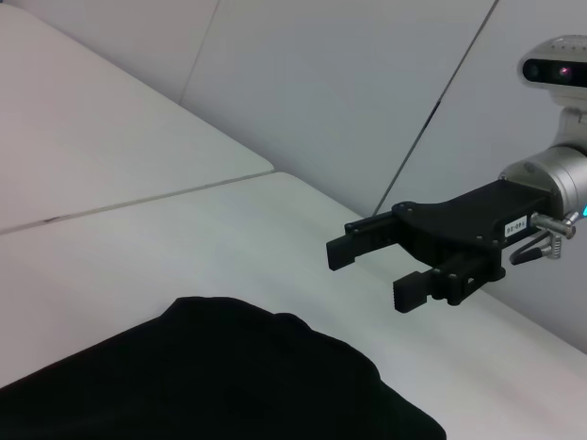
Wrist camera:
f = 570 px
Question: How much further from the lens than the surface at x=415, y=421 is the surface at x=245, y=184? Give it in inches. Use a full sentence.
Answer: The depth gap between the surface at x=415, y=421 and the farther surface at x=245, y=184 is 13.2 in.

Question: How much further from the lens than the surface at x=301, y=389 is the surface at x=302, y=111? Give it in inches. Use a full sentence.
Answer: The depth gap between the surface at x=301, y=389 and the farther surface at x=302, y=111 is 19.1 in.

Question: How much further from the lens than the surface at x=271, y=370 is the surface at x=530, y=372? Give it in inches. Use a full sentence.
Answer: The depth gap between the surface at x=271, y=370 and the farther surface at x=530, y=372 is 9.4 in.

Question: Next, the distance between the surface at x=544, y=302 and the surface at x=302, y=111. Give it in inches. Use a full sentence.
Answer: Measured in 3D, the distance from the surface at x=544, y=302 to the surface at x=302, y=111 is 17.5 in.

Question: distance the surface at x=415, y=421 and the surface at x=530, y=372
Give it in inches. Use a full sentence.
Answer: The direct distance between the surface at x=415, y=421 and the surface at x=530, y=372 works out to 10.9 in.

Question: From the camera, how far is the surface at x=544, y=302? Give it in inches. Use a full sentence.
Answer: The z-distance from the camera to the surface at x=544, y=302 is 31.9 in.

